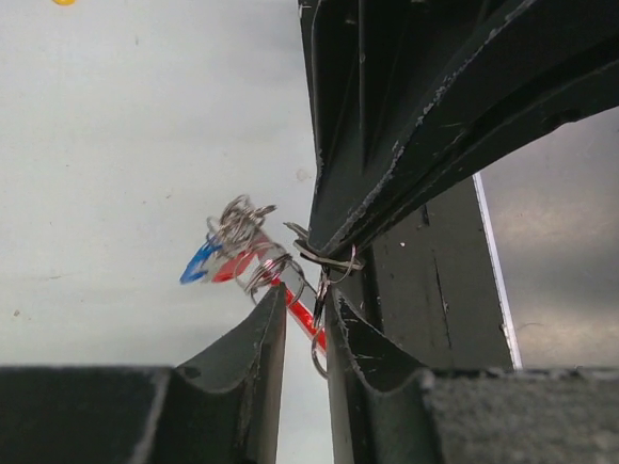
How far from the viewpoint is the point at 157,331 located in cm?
33.0

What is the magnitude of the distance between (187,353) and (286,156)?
0.199 meters

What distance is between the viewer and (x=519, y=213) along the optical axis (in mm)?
423

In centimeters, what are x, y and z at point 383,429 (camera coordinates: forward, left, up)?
(4.7, -0.8, -2.3)

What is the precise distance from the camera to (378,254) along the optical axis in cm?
38.4

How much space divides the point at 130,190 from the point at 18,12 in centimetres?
20.8

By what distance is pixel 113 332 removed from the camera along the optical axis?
324 millimetres

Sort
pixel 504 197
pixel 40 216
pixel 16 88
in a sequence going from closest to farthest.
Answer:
pixel 40 216 < pixel 16 88 < pixel 504 197

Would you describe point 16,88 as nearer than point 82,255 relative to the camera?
No

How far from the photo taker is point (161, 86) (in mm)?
396

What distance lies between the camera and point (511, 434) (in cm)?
3.1

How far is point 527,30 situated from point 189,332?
0.315 m

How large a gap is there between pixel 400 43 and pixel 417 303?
0.297m

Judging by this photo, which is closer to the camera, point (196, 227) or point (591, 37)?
point (591, 37)

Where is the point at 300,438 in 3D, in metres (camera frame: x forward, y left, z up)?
(0.324, 0.007, -0.164)

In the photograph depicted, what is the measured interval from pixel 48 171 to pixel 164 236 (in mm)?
113

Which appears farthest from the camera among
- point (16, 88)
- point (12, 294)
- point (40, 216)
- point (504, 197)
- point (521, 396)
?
point (504, 197)

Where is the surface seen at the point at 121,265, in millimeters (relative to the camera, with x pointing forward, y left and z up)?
(341, 155, -27)

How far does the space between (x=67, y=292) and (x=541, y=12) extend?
0.355m

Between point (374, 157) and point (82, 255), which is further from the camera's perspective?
point (82, 255)

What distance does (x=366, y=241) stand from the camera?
13.5cm

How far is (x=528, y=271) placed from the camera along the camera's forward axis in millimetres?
405

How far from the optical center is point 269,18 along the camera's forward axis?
445mm
